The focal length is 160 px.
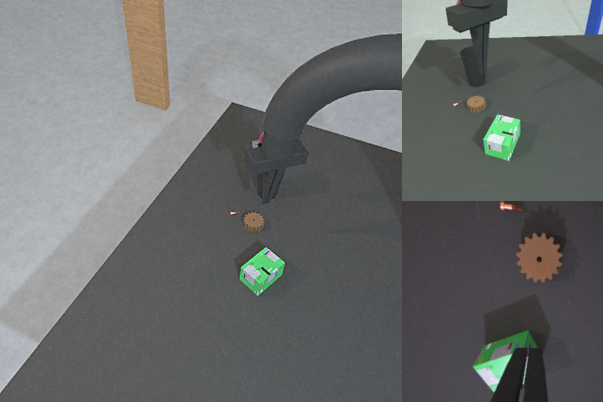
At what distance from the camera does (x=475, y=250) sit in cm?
23.1

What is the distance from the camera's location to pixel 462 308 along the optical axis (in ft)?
0.874

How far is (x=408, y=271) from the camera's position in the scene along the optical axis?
0.875 feet

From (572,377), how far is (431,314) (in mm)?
258

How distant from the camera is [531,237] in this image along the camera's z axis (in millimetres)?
206

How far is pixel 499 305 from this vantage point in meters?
0.249

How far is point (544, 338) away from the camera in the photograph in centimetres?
24.9

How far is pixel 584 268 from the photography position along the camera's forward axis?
0.651 ft

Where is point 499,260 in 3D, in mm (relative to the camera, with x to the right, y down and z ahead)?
(0, -50, 226)

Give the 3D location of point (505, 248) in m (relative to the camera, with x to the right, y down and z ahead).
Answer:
(0.007, -0.063, 0.219)

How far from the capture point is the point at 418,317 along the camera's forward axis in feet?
0.964

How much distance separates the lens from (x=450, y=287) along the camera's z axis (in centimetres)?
25.9

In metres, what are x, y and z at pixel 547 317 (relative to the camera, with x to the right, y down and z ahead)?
(0.068, 0.024, 0.235)
